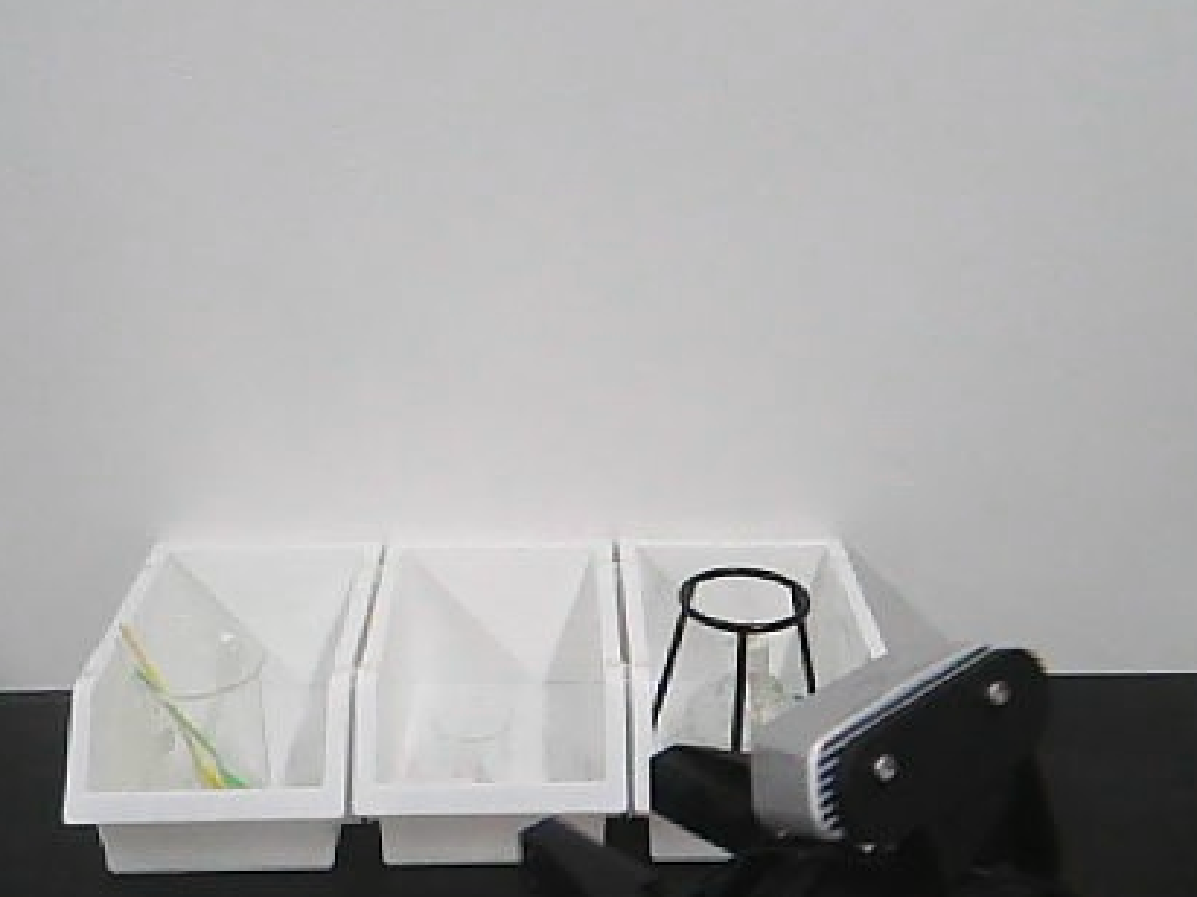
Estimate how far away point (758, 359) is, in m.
0.939
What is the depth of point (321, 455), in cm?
95.8
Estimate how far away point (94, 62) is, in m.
0.860
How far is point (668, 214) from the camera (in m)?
0.900
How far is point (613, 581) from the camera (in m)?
0.950
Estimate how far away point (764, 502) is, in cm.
98.2
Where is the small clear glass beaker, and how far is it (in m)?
(470, 758), 0.922 m
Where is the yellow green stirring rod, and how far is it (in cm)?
(216, 773), 90.1 cm
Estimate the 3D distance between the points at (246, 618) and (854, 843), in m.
0.731
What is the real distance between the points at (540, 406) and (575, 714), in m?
0.214
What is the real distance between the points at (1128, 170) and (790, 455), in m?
0.276
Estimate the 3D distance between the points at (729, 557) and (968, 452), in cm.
17.5
